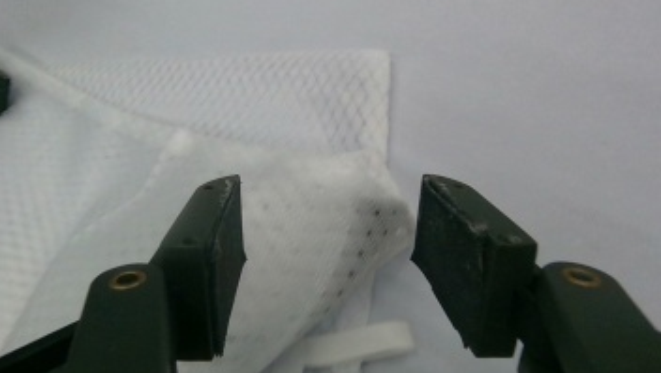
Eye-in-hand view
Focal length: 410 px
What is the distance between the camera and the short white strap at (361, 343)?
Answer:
About 15.0 cm
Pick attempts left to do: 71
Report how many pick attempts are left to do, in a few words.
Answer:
71 pick attempts left
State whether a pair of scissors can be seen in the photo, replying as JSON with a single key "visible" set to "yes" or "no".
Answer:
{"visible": "no"}
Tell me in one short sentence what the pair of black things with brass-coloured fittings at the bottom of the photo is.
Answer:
They are the two jaws of a gripper.
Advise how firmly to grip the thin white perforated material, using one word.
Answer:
Gently
